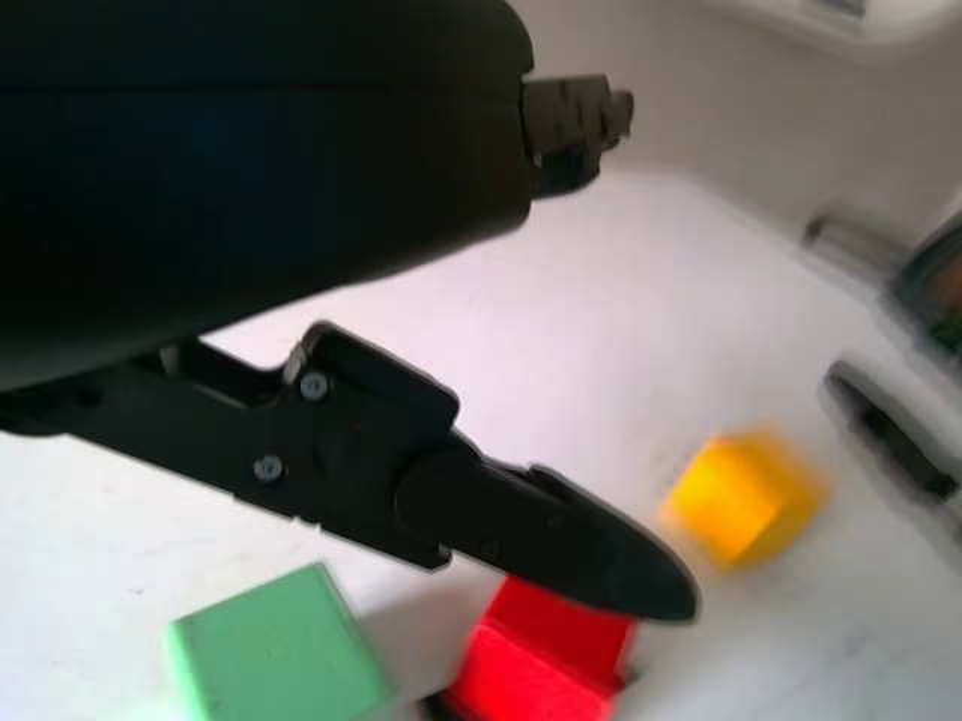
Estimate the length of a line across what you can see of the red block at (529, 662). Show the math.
Real span ~ 4.6 cm
Edge pixels: (470, 642), (616, 693)
Span in the image = sqrt((616 - 470)**2 + (693 - 642)**2) = 155 px
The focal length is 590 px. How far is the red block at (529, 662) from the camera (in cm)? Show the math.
Distance from the camera = focal length * real span / span in the image = 590 * 4.6 / 155 = 17.5 cm
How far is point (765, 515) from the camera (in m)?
0.253
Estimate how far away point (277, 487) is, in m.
0.087
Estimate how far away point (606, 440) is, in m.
0.322
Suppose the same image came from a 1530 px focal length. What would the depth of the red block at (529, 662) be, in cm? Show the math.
Distance from the camera = focal length * real span / span in the image = 1530 * 4.6 / 155 = 45.4 cm
